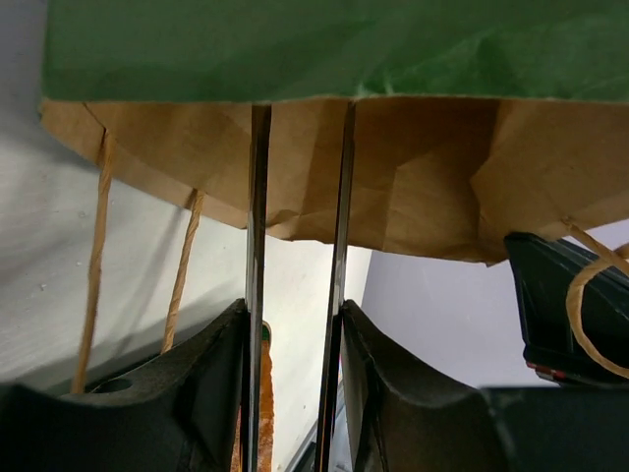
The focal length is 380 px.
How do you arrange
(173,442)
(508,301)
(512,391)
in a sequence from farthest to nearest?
(508,301), (173,442), (512,391)

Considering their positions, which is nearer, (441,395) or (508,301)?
(441,395)

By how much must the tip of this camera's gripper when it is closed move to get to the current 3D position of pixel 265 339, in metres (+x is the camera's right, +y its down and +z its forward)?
(-0.031, 0.047, 0.122)

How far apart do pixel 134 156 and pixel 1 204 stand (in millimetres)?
50

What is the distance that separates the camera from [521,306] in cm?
21.3

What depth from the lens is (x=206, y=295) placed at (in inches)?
9.15

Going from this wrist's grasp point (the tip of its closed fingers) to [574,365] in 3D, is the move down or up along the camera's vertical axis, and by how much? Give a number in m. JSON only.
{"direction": "down", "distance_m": 0.045}

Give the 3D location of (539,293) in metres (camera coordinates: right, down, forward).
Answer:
(0.116, 0.029, 0.201)

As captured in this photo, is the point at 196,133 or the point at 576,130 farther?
the point at 196,133

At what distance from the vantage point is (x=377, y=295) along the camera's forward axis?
27.03 inches

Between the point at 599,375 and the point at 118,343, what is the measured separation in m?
0.243

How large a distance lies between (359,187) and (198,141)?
0.283 ft

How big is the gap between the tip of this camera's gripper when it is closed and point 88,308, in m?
0.089

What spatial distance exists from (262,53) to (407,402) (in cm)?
6.8

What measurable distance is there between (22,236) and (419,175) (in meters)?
0.177

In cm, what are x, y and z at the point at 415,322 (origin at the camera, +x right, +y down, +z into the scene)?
(16.6, 14.6, 67.2)

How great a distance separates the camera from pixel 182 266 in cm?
20.5

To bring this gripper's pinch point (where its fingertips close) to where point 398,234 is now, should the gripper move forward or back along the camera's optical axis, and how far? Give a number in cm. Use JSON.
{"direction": "forward", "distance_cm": 6.4}

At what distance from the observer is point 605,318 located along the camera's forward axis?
18.7 cm

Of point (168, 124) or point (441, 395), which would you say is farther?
point (168, 124)

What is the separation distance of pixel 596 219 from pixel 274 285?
0.229 metres

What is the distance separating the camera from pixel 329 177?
0.197 m

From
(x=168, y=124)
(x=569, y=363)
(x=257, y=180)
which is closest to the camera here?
(x=257, y=180)

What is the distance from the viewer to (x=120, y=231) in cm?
16.2

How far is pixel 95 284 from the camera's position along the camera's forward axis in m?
0.158

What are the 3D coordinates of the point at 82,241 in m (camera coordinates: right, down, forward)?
(-0.092, 0.001, 0.147)

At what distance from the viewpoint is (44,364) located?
0.481 ft
